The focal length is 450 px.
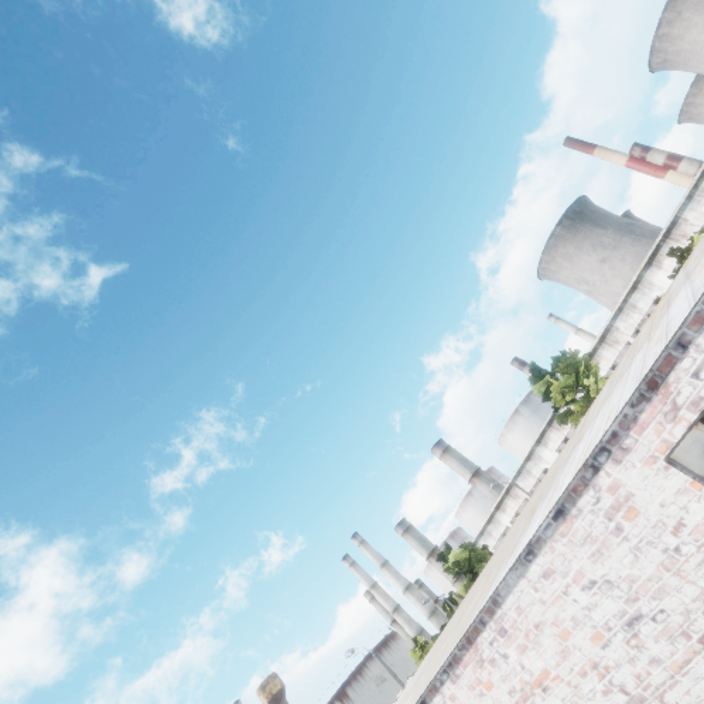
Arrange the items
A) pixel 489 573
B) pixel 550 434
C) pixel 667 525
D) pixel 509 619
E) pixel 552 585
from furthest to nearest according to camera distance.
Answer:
pixel 550 434, pixel 489 573, pixel 509 619, pixel 552 585, pixel 667 525

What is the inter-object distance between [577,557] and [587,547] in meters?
0.26

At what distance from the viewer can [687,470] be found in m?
5.63

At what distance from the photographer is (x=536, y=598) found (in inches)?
287

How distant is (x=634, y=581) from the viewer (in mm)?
6193

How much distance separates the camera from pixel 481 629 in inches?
320

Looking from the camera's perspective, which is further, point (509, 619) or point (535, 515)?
point (535, 515)

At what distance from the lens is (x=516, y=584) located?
7486mm

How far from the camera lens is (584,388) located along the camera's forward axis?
21966 millimetres

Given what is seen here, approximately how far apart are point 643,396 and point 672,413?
0.37 meters

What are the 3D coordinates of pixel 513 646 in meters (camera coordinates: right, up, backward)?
(2.90, -5.23, -7.73)

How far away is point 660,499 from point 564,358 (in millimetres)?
18460

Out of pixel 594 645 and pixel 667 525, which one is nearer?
pixel 667 525

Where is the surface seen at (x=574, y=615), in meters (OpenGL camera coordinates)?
(3.56, -4.19, -6.88)

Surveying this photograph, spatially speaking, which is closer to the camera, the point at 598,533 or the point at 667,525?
the point at 667,525

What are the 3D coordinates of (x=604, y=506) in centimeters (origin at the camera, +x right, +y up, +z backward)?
(369, -226, -630)

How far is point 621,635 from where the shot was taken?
6438 mm

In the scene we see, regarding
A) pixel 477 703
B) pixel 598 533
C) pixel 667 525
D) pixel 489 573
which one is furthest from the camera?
pixel 489 573

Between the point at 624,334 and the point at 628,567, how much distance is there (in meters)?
34.4

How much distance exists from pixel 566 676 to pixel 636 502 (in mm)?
3494

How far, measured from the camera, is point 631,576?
621cm

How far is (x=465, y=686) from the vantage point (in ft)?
28.3

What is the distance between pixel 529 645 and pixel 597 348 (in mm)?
34464
